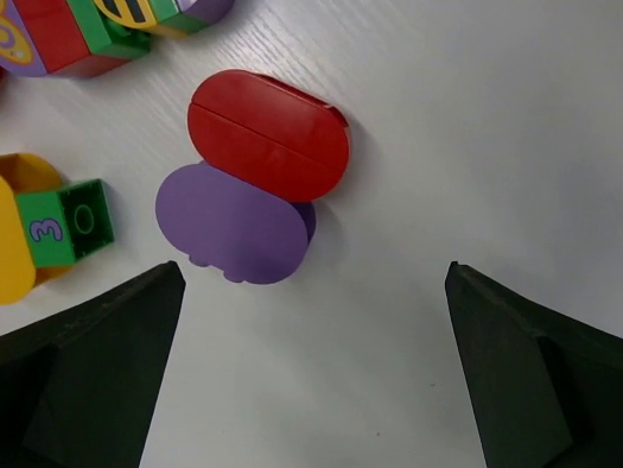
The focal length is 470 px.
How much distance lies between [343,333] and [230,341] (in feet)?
0.187

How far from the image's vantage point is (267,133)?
6.82 inches

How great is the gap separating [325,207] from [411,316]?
66 millimetres

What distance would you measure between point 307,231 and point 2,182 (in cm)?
12.6

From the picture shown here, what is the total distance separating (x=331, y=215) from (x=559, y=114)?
10.5 cm

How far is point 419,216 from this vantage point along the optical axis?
206mm

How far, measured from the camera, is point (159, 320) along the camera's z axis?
0.136 metres

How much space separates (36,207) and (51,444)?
137 mm

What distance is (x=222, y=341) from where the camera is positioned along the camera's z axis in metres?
0.237

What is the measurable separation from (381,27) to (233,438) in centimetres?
21.7

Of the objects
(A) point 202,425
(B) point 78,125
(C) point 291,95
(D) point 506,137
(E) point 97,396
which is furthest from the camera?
(A) point 202,425

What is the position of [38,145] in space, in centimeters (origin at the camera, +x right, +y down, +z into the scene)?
(-12.7, -4.1, 22.0)

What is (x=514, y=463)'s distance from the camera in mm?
98

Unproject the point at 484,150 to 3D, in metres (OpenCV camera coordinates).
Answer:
(0.074, -0.036, 0.194)

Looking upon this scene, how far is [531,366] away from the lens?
8.9 cm

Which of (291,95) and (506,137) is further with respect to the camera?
(506,137)

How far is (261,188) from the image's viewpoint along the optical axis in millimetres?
181

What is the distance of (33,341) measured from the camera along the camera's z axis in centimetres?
9.0

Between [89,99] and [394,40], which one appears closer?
[394,40]

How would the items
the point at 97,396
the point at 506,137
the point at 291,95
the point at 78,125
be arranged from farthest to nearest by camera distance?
the point at 78,125, the point at 506,137, the point at 291,95, the point at 97,396

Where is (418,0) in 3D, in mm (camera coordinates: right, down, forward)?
(43, -94, 181)

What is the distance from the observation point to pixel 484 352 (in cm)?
11.6

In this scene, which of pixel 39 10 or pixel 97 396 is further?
pixel 39 10
